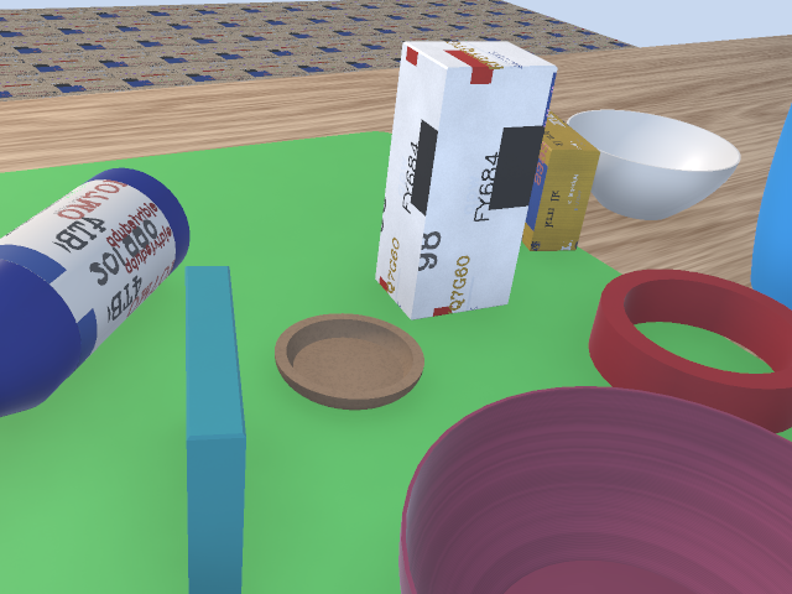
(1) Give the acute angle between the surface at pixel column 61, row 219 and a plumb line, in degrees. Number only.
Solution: 90
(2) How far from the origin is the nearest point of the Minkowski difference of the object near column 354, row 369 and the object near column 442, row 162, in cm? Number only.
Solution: 2
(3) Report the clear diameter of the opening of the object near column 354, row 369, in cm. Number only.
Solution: 5
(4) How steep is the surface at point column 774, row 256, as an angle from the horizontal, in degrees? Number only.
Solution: 81
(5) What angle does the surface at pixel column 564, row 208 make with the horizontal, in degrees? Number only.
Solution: 90
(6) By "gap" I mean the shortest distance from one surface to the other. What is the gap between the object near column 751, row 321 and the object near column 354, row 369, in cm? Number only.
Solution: 8
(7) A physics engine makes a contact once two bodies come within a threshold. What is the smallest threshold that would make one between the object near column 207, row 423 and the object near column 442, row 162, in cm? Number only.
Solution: 11
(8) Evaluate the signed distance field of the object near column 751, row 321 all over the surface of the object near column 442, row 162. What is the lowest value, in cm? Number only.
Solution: 4
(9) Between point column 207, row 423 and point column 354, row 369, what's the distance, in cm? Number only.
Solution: 14
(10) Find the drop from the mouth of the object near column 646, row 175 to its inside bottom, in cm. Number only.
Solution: 4
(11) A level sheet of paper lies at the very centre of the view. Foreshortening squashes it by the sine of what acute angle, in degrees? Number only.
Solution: 30
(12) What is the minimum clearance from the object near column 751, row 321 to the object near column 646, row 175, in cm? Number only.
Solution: 9
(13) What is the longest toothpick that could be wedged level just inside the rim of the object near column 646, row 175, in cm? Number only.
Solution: 10
